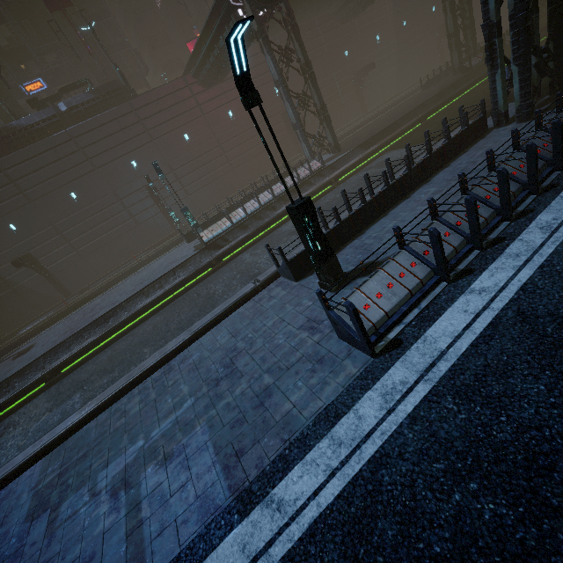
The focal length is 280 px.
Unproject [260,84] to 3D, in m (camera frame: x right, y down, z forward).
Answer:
(-2.33, -22.13, 31.69)

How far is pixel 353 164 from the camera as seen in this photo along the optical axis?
1986cm

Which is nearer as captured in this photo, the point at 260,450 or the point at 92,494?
the point at 260,450

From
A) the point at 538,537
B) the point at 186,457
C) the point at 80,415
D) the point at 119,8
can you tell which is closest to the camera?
the point at 538,537

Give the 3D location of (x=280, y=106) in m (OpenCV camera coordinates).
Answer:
(-0.16, -20.73, 33.25)

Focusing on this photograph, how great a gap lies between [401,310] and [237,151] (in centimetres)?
3150

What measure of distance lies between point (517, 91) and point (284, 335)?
495 inches

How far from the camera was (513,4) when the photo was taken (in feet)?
30.3

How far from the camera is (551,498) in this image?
282 cm

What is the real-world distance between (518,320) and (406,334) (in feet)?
5.48

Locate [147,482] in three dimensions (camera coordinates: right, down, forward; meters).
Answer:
(-2.49, 3.73, 5.23)

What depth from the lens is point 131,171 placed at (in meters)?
27.8

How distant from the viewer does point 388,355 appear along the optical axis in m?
5.06

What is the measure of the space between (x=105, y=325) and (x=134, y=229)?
15923 millimetres

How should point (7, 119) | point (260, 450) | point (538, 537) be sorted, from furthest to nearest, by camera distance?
1. point (7, 119)
2. point (260, 450)
3. point (538, 537)

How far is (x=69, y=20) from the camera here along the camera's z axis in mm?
26750

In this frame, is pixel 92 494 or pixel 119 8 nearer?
pixel 92 494

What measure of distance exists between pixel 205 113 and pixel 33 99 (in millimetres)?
15471

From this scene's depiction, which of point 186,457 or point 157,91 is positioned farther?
point 157,91

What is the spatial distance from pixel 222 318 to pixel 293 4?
3095 centimetres

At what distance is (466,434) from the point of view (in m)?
3.58

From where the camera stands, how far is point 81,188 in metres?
26.2

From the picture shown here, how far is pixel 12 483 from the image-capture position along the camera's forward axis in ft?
23.3
